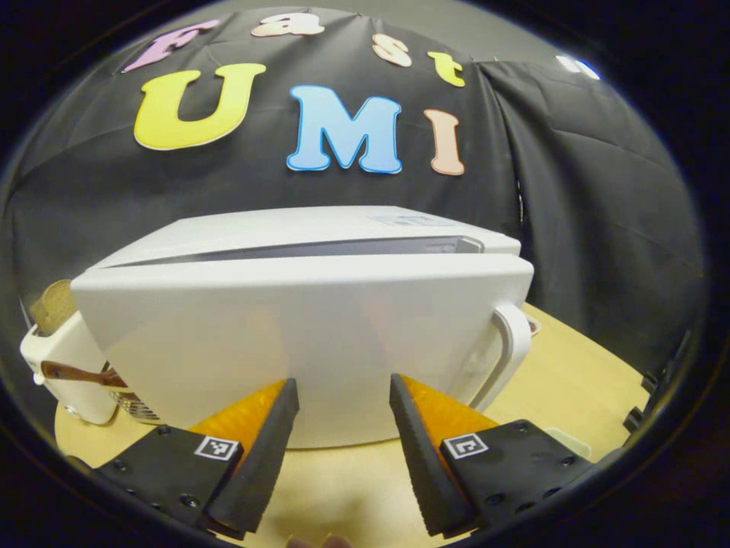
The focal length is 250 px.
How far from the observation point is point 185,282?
0.341ft

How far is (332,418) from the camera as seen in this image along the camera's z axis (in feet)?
0.613

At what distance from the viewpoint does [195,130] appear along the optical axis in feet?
1.292

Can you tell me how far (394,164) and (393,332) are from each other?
75.9 cm

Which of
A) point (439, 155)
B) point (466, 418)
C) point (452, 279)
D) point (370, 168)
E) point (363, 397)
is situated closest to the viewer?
point (466, 418)

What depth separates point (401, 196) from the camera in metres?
0.805

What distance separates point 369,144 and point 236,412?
806 millimetres

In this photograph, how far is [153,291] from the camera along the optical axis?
9.8cm

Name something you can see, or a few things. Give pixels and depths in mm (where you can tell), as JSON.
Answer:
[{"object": "white container", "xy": [85, 397]}, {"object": "microwave", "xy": [311, 342], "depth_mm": 138}]

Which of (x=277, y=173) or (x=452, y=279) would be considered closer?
(x=452, y=279)

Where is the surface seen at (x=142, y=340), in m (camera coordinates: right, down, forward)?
(-0.151, 0.052, 0.107)

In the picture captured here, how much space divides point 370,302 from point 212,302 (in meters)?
0.088

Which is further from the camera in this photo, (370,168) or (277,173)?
(370,168)

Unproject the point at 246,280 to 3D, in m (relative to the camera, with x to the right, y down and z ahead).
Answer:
(-0.060, 0.004, 0.113)

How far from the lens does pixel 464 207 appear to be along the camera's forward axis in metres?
0.943

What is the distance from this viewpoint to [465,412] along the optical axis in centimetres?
9.4

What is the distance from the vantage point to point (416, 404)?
10.8 cm

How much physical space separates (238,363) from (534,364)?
0.557 m
